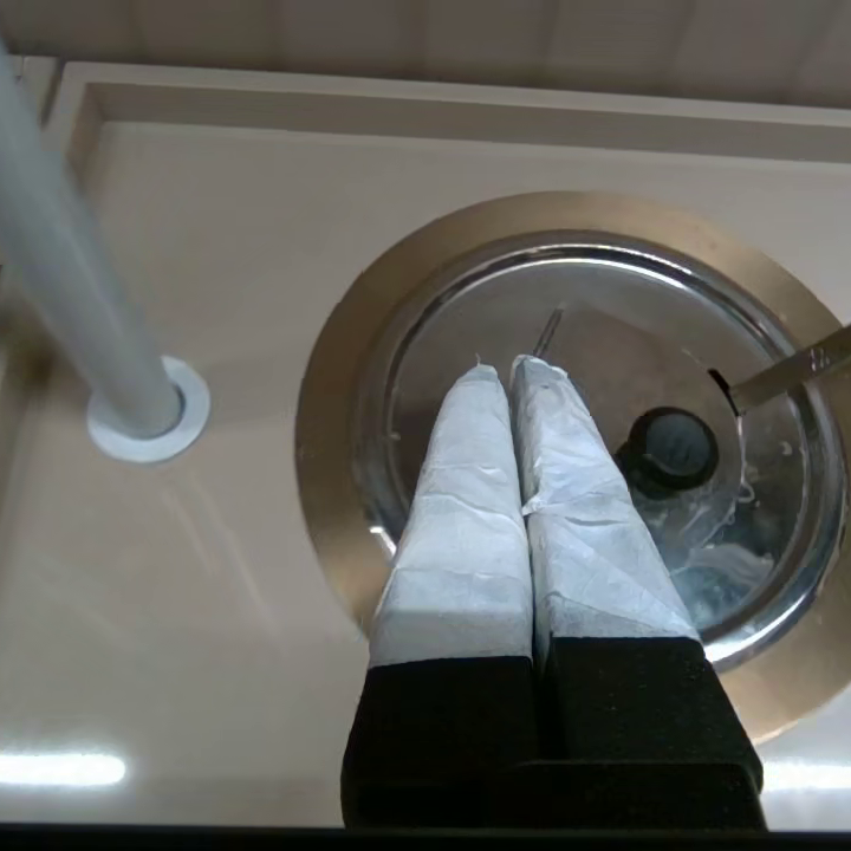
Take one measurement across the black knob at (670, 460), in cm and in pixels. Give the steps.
True size ~ 4.0 cm
Edge pixels: (647, 413), (685, 489)
Size in the image = sqrt((685 - 647)**2 + (489 - 413)**2) = 85 px
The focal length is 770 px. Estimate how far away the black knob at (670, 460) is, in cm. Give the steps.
Distance = focal length * true size / size in the image = 770 * 4.0 / 85 = 36.2 cm
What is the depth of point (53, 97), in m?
0.415
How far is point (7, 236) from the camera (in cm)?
22.9
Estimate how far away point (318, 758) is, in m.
0.315
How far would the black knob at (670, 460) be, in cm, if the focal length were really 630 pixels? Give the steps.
Distance = focal length * true size / size in the image = 630 * 4.0 / 85 = 29.6 cm
